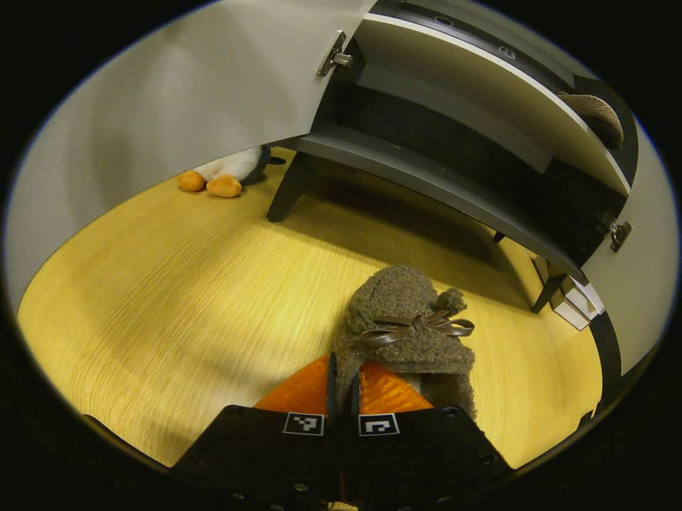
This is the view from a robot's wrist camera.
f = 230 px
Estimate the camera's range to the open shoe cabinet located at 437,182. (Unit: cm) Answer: approx. 22.1cm
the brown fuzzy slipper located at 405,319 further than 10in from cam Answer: nope
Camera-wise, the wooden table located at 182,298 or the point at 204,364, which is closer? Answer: the point at 204,364
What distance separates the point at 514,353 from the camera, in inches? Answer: approx. 8.0in
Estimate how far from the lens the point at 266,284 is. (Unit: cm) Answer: approx. 19.8cm
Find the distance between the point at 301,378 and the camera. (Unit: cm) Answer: approx. 10.5cm
